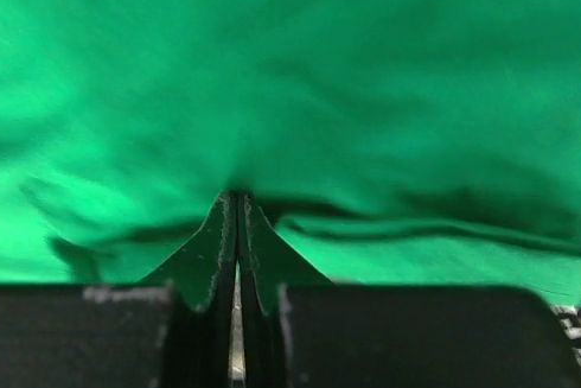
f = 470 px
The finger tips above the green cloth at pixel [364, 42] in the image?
nope
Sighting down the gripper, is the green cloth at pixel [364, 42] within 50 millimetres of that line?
nope
